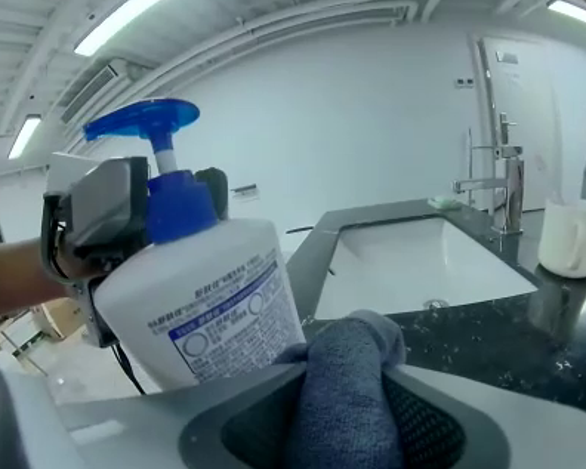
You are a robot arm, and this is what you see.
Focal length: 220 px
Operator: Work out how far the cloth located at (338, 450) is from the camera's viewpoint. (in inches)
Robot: 2.0
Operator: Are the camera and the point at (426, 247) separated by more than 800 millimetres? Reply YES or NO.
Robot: NO
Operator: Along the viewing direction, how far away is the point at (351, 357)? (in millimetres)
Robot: 79
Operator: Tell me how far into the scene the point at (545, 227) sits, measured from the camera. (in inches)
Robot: 7.0
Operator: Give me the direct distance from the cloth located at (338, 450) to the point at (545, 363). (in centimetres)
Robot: 19.1
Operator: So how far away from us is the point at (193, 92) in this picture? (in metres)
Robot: 2.511
